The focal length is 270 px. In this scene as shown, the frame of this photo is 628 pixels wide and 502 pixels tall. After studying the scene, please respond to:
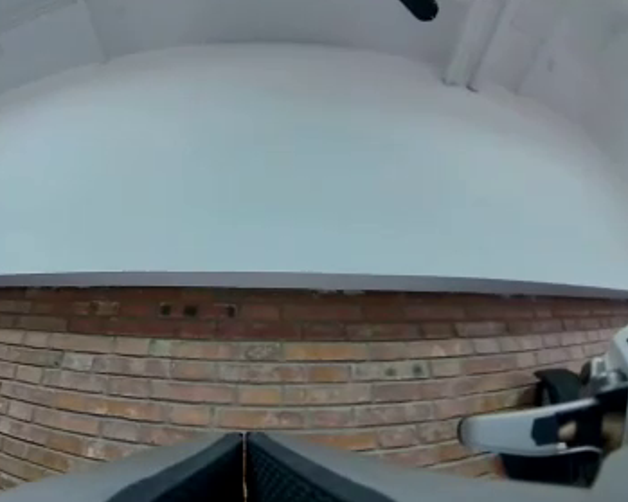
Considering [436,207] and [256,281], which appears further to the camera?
[436,207]

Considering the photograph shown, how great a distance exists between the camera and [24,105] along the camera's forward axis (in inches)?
40.03

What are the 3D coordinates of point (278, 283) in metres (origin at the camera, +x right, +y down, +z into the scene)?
(-0.093, 0.085, 0.711)

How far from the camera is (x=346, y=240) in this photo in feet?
2.464

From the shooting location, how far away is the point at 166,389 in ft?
1.850

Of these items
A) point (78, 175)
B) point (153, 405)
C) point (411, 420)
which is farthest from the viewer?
point (78, 175)

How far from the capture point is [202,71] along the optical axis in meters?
1.232

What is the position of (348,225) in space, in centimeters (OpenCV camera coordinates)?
(9.5, -7.0, 77.9)

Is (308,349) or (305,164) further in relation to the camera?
(305,164)

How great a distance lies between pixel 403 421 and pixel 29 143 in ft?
6.088

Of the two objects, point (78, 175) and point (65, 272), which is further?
point (78, 175)

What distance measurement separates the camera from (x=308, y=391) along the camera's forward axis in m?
0.646

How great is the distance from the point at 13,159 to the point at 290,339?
57.16 inches

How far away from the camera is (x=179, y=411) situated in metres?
0.542

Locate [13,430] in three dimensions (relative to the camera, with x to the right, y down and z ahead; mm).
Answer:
(-829, 499, 354)

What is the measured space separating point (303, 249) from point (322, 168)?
0.328 meters

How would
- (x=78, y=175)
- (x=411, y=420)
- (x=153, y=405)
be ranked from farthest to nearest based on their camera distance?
(x=78, y=175) → (x=411, y=420) → (x=153, y=405)

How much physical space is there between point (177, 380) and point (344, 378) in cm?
44.7

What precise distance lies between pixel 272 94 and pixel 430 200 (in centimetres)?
78.5

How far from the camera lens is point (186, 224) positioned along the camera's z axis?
27.12 inches

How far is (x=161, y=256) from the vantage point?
62.1cm

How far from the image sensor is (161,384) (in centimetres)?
56.8

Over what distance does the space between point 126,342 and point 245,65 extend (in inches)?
56.51
